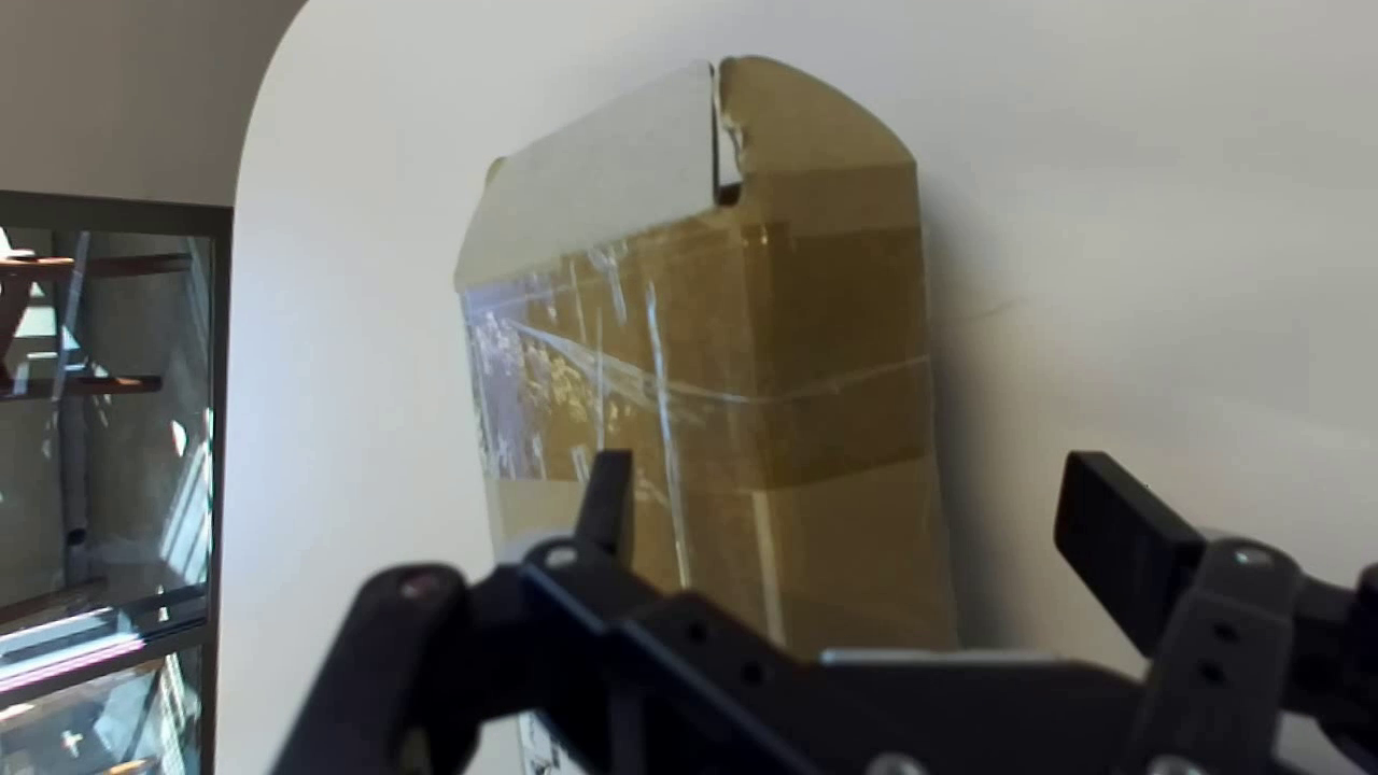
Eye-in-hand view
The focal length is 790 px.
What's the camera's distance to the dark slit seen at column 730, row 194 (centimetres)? 17 cm
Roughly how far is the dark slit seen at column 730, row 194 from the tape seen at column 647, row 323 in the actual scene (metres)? 0.03 m
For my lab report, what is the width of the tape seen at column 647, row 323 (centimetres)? 6 cm
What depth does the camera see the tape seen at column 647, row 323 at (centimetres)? 18 cm
